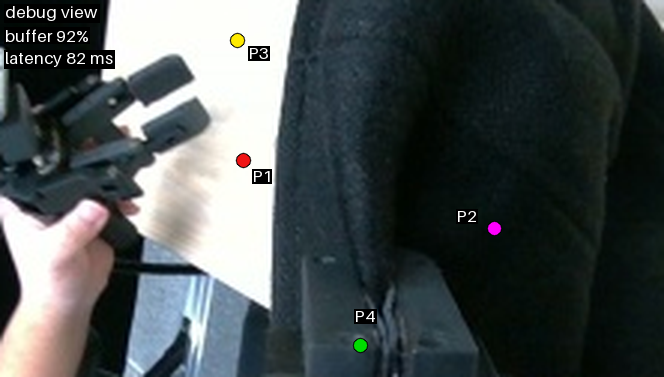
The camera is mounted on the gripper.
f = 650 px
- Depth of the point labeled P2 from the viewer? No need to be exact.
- about 127 mm
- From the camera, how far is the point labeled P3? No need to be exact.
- about 465 mm
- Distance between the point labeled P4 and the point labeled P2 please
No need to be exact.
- about 56 mm
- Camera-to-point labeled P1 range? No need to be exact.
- about 456 mm
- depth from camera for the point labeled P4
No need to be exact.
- about 80 mm
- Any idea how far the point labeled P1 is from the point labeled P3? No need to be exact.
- about 84 mm
